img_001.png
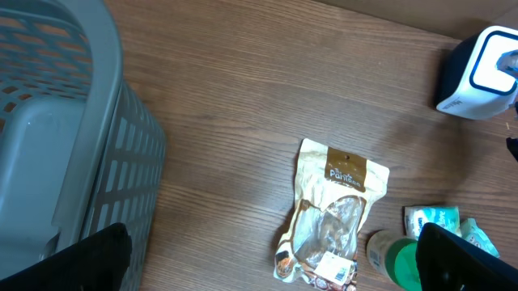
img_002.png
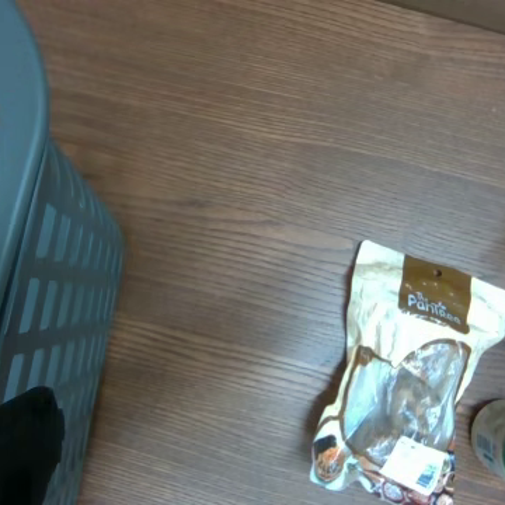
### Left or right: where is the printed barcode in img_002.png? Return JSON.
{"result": "right"}

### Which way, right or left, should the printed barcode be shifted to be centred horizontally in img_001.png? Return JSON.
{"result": "left"}

